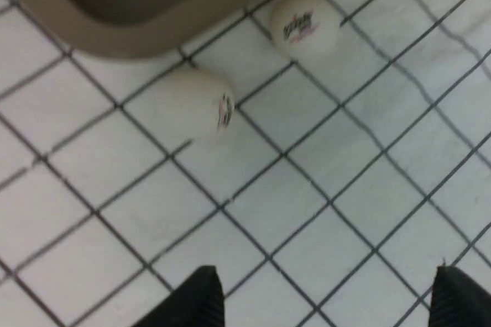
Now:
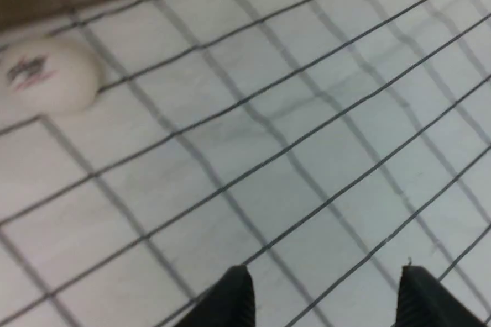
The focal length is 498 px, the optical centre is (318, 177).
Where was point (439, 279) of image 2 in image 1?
out of view
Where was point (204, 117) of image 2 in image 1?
[411, 43]
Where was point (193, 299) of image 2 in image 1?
[426, 197]
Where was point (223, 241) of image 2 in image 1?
[442, 147]
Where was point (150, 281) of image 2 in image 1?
[395, 184]
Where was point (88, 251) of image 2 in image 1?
[349, 164]
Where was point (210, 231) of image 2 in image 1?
[431, 141]
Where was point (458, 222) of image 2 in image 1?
out of view
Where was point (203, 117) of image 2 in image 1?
[410, 43]
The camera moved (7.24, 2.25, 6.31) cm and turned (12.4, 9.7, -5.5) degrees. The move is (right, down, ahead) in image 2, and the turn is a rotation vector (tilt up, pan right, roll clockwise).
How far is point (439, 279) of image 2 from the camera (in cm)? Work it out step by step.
Same point in image 1: out of view, so can't triangulate
Estimated depth ≈ 31.7 cm
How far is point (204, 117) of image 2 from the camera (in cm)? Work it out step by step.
Same point in image 1: (411, 43)
Lens distortion: small
With the camera's turn undone = (411, 43) rotated by (-12.4, -9.7, 5.5) degrees = (331, 160)
Shift in x = 331 - 204 = 127 px
Pixels from centre = 331 - 318 = 13 px
Depth = (focal length × move right - pixels from centre × move ahead) / shift = (498 × 7.24 - 13 × 6.31) / 127 = (3605.52 - 82.03) / 127 = 3523.49 / 127 = 27.7 cm
